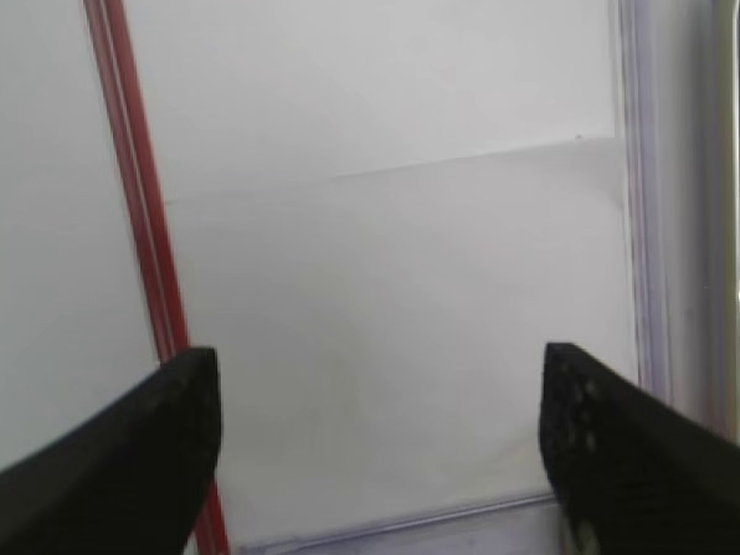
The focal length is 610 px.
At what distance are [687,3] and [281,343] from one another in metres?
0.176

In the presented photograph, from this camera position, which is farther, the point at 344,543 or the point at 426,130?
the point at 344,543

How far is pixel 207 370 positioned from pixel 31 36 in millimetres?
132

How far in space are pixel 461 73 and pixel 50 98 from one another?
0.419 ft

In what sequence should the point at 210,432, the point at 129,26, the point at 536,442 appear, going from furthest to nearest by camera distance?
the point at 536,442 > the point at 129,26 > the point at 210,432

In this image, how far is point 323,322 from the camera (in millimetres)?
210

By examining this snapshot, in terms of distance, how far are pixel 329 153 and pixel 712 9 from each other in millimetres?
134

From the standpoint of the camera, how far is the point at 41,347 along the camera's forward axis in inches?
7.98

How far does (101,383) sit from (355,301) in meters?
0.089

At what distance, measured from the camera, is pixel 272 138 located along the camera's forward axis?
7.65 inches

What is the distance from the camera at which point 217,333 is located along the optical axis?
0.680 ft

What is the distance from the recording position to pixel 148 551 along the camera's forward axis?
0.296 feet

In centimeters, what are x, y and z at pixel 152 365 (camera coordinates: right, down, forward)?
(-7.3, 2.9, 20.8)

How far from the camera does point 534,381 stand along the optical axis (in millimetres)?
223

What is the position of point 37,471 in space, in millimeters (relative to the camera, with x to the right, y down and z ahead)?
(-41, 24, 77)

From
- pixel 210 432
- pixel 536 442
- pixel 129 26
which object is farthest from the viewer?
pixel 536 442

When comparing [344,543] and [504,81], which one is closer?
[504,81]

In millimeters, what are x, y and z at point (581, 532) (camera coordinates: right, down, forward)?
(36, 43, 105)

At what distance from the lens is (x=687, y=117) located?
205 millimetres

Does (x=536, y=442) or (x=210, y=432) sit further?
(x=536, y=442)

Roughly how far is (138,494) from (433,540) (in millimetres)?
172

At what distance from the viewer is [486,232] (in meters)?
0.208

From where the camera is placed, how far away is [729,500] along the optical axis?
0.217ft
